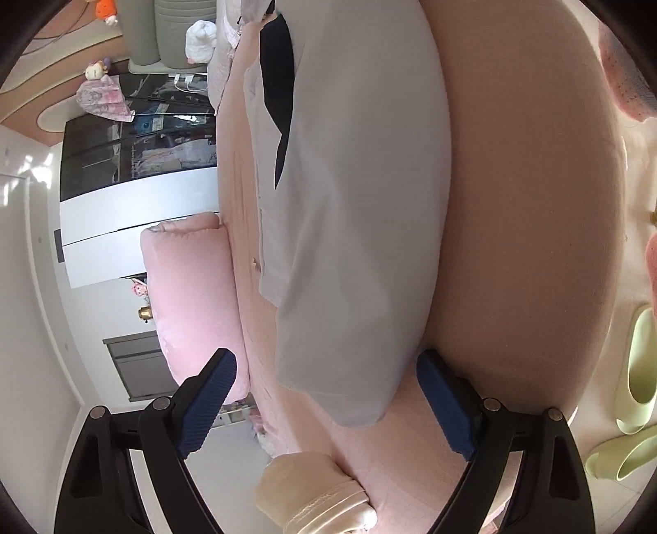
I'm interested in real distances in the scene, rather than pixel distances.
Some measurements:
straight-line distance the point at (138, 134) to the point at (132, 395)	279 cm
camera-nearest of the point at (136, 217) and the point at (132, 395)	the point at (136, 217)
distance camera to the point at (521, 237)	8 cm
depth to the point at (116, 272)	154 cm
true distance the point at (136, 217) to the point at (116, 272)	48 cm
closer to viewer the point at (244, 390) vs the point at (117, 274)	the point at (244, 390)
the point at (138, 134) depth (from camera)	142 cm
